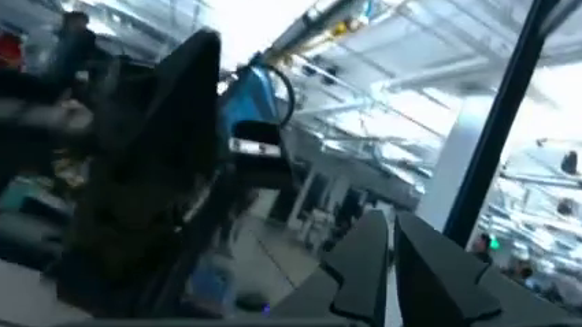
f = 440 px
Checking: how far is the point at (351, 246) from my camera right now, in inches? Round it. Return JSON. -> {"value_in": 3}
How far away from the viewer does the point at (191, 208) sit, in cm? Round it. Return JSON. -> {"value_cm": 30}
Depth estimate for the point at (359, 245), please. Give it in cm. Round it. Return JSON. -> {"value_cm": 8}
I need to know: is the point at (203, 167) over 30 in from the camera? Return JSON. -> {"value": false}
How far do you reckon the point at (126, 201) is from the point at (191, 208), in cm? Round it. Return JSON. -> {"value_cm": 4}
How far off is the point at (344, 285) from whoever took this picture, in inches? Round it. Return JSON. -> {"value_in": 3}
